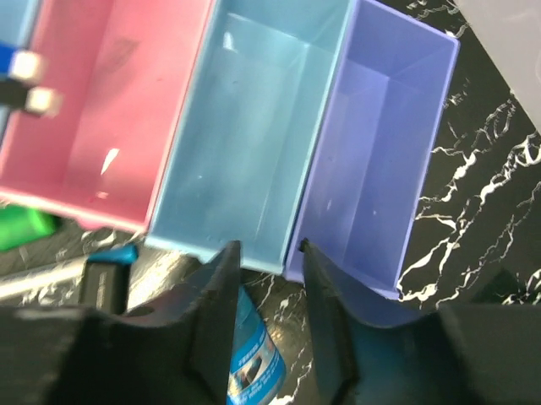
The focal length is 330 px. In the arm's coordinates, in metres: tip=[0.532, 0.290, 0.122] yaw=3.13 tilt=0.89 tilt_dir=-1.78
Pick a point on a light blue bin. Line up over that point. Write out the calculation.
Light blue bin: pixel (241, 156)
Going straight down, the gripper lands at: (239, 231)
Error right in the image ~ 0.000 m
Error up in the image ~ 0.056 m
Image right, in the arm's axes = (cos(yaw), sin(yaw)) = (cos(3.13), sin(3.13)) = (-1.000, 0.012)
Image up, in the arm's axes = (-sin(yaw), cos(yaw)) = (-0.012, -1.000)
Move = error right * image right + error up * image up = 0.000 * (-1.000, 0.012) + 0.056 * (-0.012, -1.000) = (-0.001, -0.056) m
Target = tip + move = (0.532, 0.290) + (-0.001, -0.056) = (0.531, 0.234) m
Length of the move = sqrt((-0.001)**2 + (-0.056)**2) = 0.056 m
Lined up before the move (within 0.02 m)? 0.056 >= 0.02, so no
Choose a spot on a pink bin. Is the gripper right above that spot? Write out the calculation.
Pink bin: pixel (89, 164)
Going straight down, the gripper lands at: (239, 231)
Error right in the image ~ -0.105 m
Error up in the image ~ 0.049 m
Image right, in the arm's axes = (cos(yaw), sin(yaw)) = (cos(3.13), sin(3.13)) = (-1.000, 0.012)
Image up, in the arm's axes = (-sin(yaw), cos(yaw)) = (-0.012, -1.000)
Move = error right * image right + error up * image up = -0.105 * (-1.000, 0.012) + 0.049 * (-0.012, -1.000) = (0.104, -0.050) m
Target = tip + move = (0.532, 0.290) + (0.104, -0.050) = (0.636, 0.240) m
Length of the move = sqrt(0.104**2 + (-0.050)**2) = 0.115 m
Lined up (within 0.02 m)? 0.115 >= 0.02, so no
